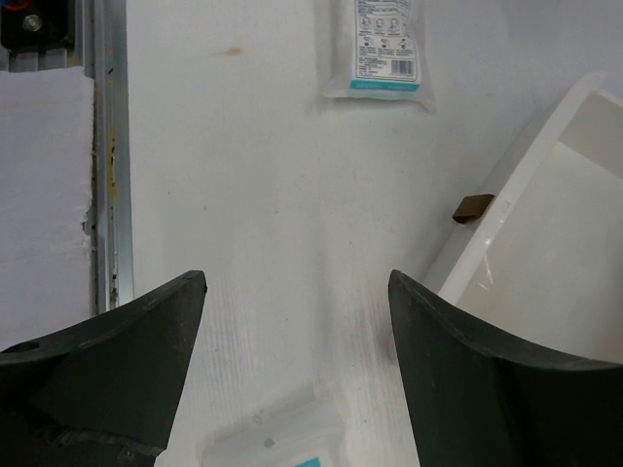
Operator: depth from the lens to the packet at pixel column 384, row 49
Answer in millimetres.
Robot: The packet at pixel column 384, row 49 sits about 324 millimetres away.
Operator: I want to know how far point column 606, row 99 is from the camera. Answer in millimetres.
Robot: Around 284 millimetres.
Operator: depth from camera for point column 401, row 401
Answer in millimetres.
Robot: 314 millimetres or so.
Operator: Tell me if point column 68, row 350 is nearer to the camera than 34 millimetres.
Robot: no
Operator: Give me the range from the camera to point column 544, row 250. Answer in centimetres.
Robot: 33.3 centimetres or so.
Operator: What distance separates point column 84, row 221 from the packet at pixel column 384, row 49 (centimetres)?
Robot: 31.1 centimetres
